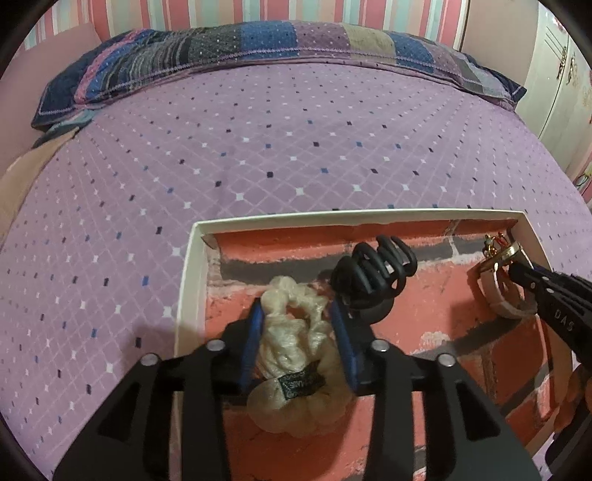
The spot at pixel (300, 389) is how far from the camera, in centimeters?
8.5 cm or so.
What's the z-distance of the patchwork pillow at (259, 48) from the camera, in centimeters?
Roughly 47.6 cm.
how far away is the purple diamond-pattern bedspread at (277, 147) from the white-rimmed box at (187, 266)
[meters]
Close to 0.175 m.
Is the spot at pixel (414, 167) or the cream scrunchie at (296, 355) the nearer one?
The cream scrunchie at (296, 355) is nearer the lens.
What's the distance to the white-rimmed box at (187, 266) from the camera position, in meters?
0.122 m from the camera.
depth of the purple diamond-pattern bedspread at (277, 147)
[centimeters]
24.1 cm.
